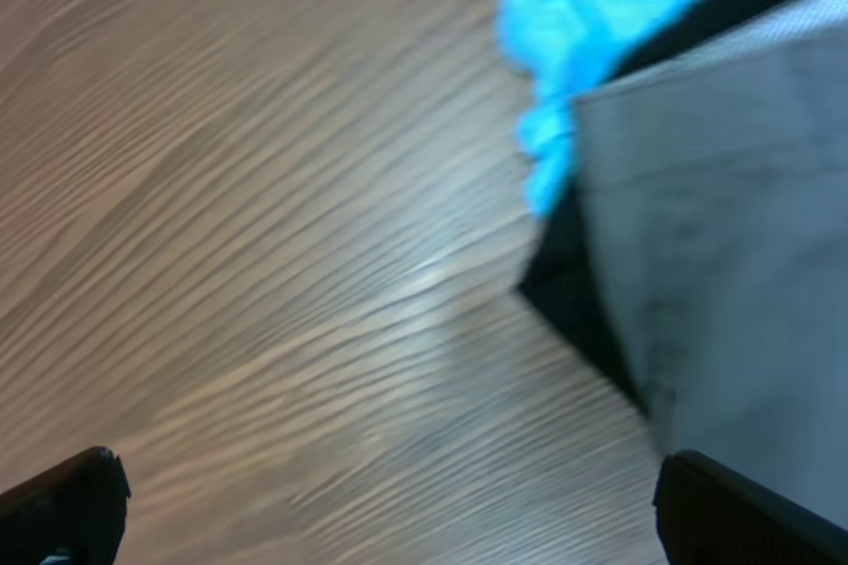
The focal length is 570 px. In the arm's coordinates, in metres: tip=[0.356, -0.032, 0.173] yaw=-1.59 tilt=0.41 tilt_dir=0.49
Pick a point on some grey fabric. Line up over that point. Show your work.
Grey fabric: pixel (768, 183)
Where the gripper would land: (472, 319)
Gap right in the image ≈ 0.109 m
Gap up in the image ≈ 0.060 m
Image right, in the arm's axes = (cos(yaw), sin(yaw)) = (cos(-1.59), sin(-1.59)) = (-0.019, -1.000)
Image up, in the arm's axes = (-sin(yaw), cos(yaw)) = (1.000, -0.019)
Move = gap right × image right + gap up × image up = 0.109 × (-0.019, -1.000) + 0.060 × (1.000, -0.019) = (0.058, -0.110) m
Goal = tip + move = (0.356, -0.032) + (0.058, -0.110) = (0.414, -0.142) m
Distance to move = √(0.058² + (-0.110)²) = 0.124 m
Lined up to begin with (within 0.02 m)? 0.124 ≥ 0.02, so no
